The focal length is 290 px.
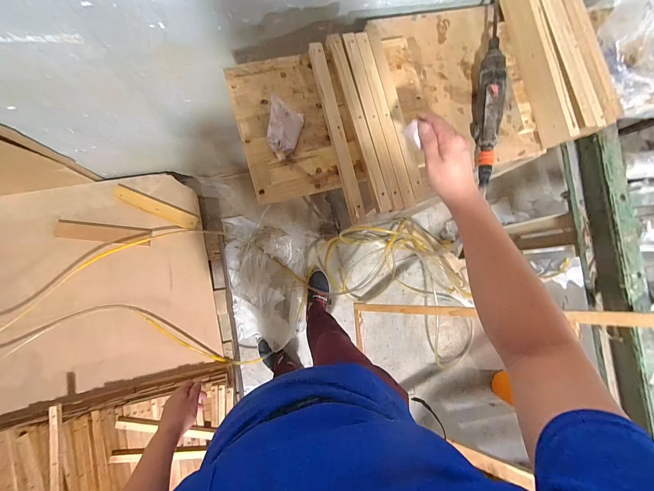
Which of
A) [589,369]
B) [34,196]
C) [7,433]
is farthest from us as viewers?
[34,196]

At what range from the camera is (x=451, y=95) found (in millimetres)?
557

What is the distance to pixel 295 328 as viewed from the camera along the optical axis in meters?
1.225

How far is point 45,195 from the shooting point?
1.056 m

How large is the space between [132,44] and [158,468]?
73.5 cm

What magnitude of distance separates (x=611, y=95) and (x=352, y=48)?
45.1 centimetres

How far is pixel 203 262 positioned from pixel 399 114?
903 mm

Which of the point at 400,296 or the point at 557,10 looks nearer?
the point at 557,10

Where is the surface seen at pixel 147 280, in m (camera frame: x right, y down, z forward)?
(-0.654, 0.126, 1.075)

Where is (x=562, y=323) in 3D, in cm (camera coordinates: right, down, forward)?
(24.5, 8.1, 30.6)

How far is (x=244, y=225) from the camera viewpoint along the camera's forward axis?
126.5cm

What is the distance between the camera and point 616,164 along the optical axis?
64.0 centimetres

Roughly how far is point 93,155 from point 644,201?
156.5 cm

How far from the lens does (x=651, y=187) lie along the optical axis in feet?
4.657

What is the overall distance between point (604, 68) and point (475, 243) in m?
0.457

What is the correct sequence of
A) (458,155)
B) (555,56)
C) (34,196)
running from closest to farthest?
(458,155)
(555,56)
(34,196)

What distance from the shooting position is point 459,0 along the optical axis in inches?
23.12

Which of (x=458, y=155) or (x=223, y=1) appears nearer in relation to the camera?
(x=458, y=155)

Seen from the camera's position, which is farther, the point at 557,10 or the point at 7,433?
the point at 7,433

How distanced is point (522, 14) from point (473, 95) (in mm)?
149

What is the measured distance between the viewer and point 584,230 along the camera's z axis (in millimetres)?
733

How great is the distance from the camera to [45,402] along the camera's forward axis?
970 mm

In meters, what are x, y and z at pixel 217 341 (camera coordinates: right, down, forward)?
(-0.409, 0.359, 1.104)
